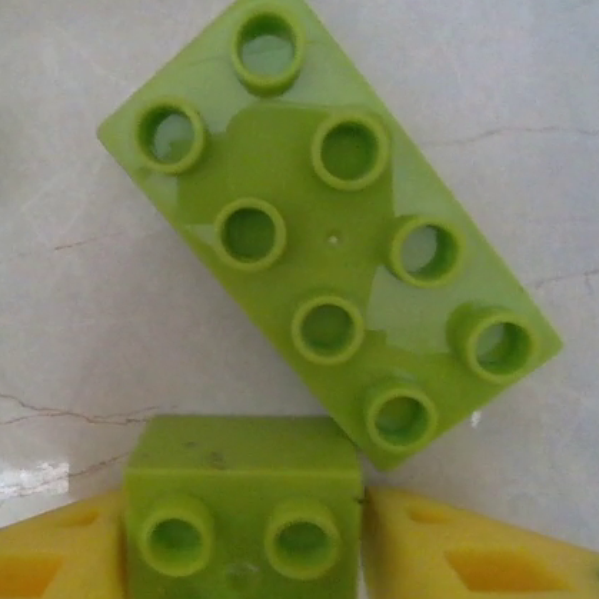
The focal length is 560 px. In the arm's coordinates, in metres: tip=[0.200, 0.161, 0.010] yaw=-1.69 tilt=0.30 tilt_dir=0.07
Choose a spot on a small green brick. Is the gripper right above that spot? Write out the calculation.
Small green brick: at (245, 482)
Spot straight below the gripper: (251, 516)
Error right in the picture: about 0.000 m
Error up in the picture: about 0.015 m
Picture right, in the arm's axes = (cos(yaw), sin(yaw)) = (cos(-1.69), sin(-1.69)) = (-0.119, -0.993)
Picture up, in the arm's axes = (-sin(yaw), cos(yaw)) = (0.993, -0.119)
Move = error right * picture right + error up * picture up = 0.000 * (-0.119, -0.993) + 0.015 * (0.993, -0.119) = (0.015, -0.002) m
Goal = tip + move = (0.200, 0.161) + (0.015, -0.002) = (0.215, 0.159) m
Distance to move = sqrt(0.015^2 + (-0.002)^2) = 0.015 m
Lined up (within 0.02 m)? 0.015 < 0.02, so yes
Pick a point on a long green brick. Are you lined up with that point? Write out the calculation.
Long green brick: at (328, 273)
Spot straight below the gripper: (251, 516)
Error right in the picture: about 0.011 m
Error up in the picture: about 0.042 m
Picture right, in the arm's axes = (cos(yaw), sin(yaw)) = (cos(-1.69), sin(-1.69)) = (-0.119, -0.993)
Picture up, in the arm's axes = (-sin(yaw), cos(yaw)) = (0.993, -0.119)
Move = error right * picture right + error up * picture up = 0.011 * (-0.119, -0.993) + 0.042 * (0.993, -0.119) = (0.040, -0.016) m
Goal = tip + move = (0.200, 0.161) + (0.040, -0.016) = (0.240, 0.145) m
Distance to move = sqrt(0.040^2 + (-0.016)^2) = 0.043 m
Lined up (within 0.02 m)? 0.043 >= 0.02, so no
